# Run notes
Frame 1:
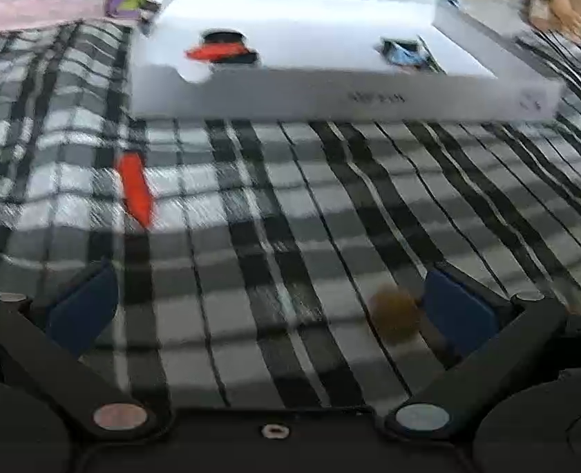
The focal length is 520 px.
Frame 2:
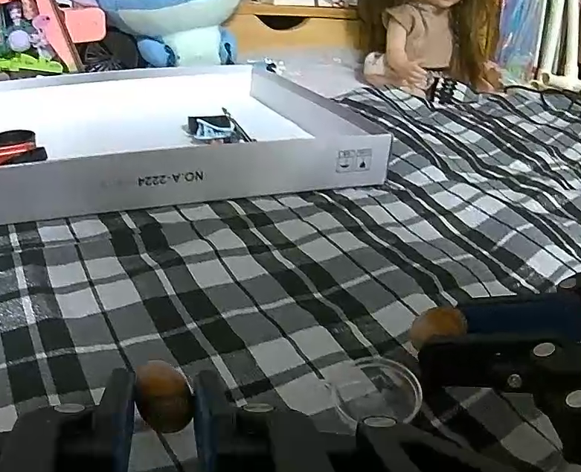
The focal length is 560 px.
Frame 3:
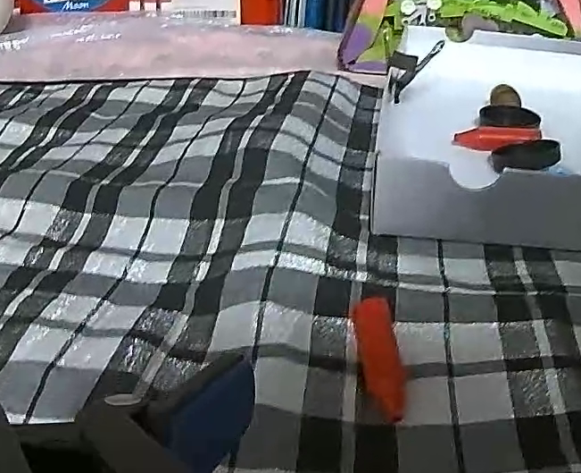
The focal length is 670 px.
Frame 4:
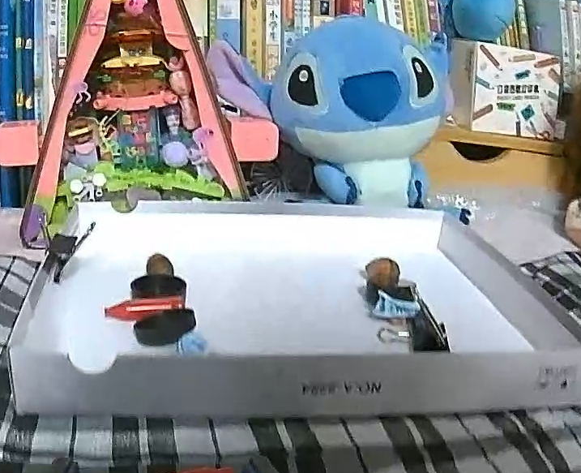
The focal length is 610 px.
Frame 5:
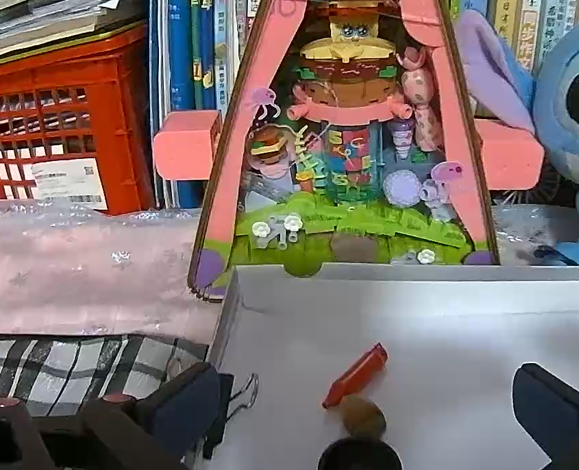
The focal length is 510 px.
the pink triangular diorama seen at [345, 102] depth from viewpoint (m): 0.251
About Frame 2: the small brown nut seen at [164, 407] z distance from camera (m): 0.128
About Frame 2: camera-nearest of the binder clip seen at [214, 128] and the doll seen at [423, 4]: binder clip
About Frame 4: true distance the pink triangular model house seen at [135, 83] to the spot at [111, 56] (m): 0.032
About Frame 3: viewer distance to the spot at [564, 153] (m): 0.324
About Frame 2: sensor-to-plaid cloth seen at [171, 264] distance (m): 0.254
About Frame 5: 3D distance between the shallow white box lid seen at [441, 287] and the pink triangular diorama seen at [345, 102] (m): 0.111
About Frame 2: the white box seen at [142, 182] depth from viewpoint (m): 0.293
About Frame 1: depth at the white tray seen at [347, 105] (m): 0.302
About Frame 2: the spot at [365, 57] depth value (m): 0.721
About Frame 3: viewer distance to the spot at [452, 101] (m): 0.378
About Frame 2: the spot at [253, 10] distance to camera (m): 0.640
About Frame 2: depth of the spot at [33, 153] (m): 0.329
